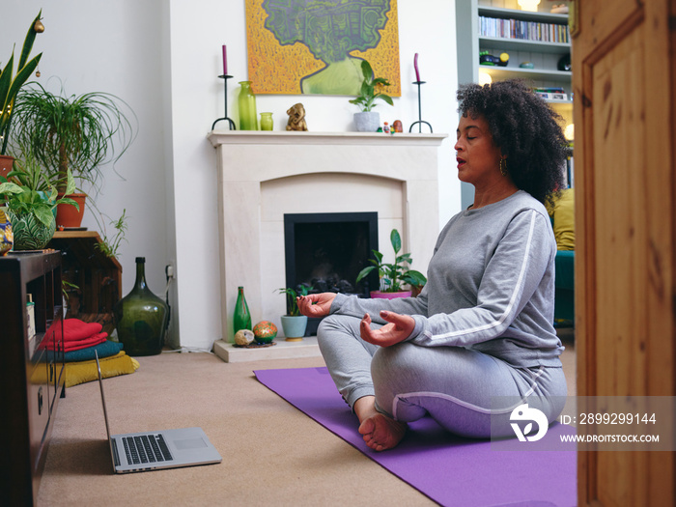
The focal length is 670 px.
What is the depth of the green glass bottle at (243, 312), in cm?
353.3
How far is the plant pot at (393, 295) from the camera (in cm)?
364.5
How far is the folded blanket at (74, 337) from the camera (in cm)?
276.4
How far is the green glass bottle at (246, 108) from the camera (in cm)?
365.2
